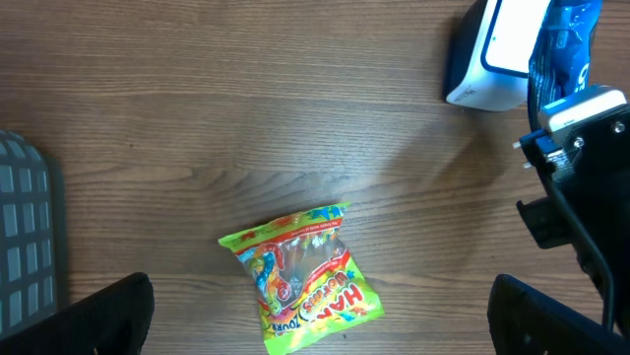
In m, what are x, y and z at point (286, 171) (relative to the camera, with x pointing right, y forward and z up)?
(-0.036, 0.387, 0.009)

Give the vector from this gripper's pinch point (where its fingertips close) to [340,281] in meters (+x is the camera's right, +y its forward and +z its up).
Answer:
(0.027, 0.271, -0.084)

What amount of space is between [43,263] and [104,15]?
0.28m

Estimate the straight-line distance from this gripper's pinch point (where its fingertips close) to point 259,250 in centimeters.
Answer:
23.7

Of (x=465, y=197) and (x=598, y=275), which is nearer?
(x=598, y=275)

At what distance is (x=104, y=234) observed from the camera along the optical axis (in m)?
0.36

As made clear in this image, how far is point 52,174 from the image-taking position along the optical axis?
1.120 feet

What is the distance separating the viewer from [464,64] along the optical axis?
1.201 ft

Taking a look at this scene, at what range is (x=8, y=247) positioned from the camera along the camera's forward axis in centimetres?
25.3

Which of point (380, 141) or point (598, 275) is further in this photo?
point (380, 141)

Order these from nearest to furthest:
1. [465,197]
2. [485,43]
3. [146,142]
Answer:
[485,43] < [146,142] < [465,197]

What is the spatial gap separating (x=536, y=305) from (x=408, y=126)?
35.4 cm

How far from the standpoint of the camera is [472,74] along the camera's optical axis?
350 mm

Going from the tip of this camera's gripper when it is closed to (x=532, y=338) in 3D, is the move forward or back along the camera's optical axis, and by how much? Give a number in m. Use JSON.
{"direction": "back", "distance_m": 0.024}

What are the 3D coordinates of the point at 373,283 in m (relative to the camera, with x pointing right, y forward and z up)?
(0.070, 0.395, -0.129)

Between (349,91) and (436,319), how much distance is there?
30.7 centimetres

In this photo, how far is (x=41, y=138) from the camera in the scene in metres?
0.36

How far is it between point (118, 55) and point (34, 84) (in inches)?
3.78

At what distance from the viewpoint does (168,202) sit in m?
0.37

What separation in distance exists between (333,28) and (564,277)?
1.468ft

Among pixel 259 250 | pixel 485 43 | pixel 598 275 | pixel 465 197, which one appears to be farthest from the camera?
pixel 465 197

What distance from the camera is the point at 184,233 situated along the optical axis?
0.37 meters

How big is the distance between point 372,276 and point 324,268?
7.2 centimetres

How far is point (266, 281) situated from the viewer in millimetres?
320

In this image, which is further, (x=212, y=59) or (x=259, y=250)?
(x=212, y=59)

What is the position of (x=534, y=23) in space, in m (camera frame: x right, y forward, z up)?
(0.232, 0.337, 0.166)

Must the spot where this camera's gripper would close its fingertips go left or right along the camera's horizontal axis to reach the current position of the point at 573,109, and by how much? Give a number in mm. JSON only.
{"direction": "right", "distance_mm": 161}
